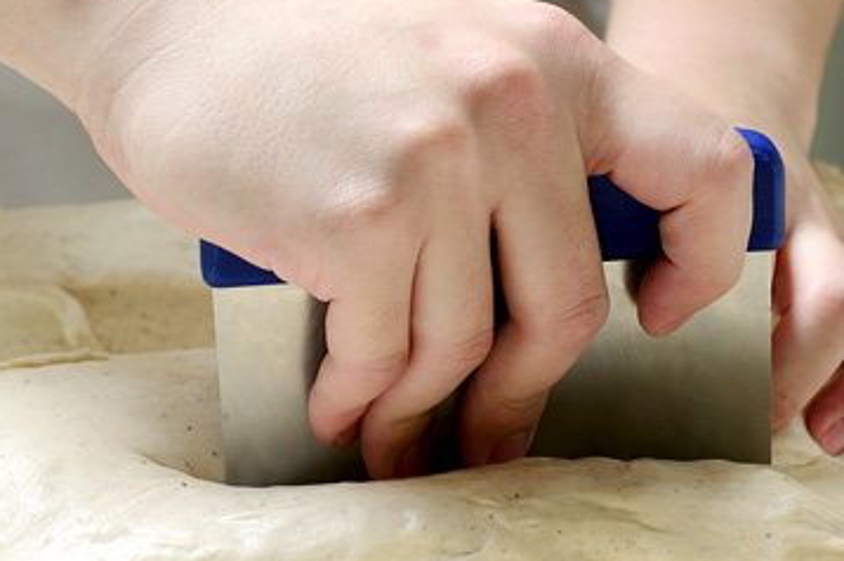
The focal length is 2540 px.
Operator: What is the length of the bench scraper near [588, 399] at its widest or tallest, whichever is longer?
Robot: 14.7 centimetres
